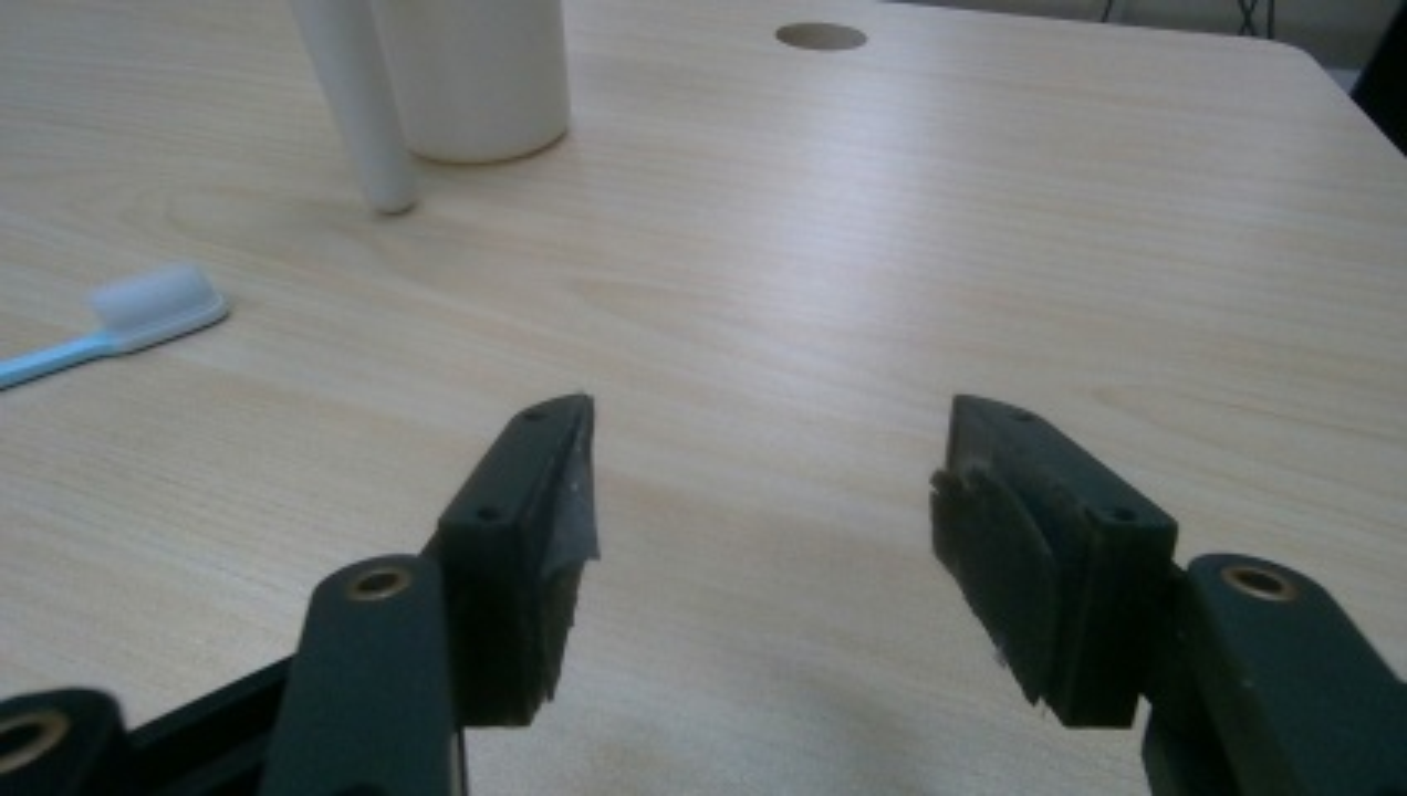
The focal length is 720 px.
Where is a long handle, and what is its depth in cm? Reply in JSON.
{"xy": [340, 38], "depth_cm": 20.2}
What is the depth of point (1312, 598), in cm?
6.2
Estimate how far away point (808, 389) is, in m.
0.182
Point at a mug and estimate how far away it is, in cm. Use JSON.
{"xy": [443, 71], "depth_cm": 24.3}
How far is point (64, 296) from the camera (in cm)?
21.2
